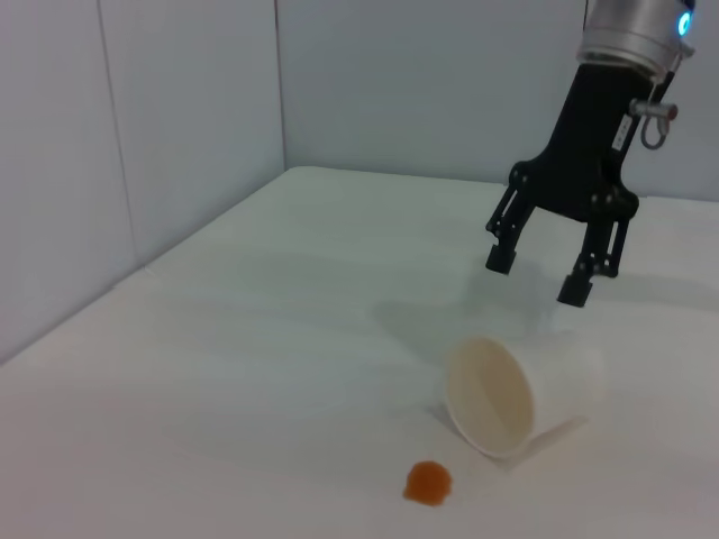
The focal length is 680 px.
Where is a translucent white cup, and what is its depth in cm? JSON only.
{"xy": [510, 392], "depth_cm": 40.8}
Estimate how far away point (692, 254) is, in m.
0.707
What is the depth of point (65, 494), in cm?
37.8
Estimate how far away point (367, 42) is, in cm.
88.2
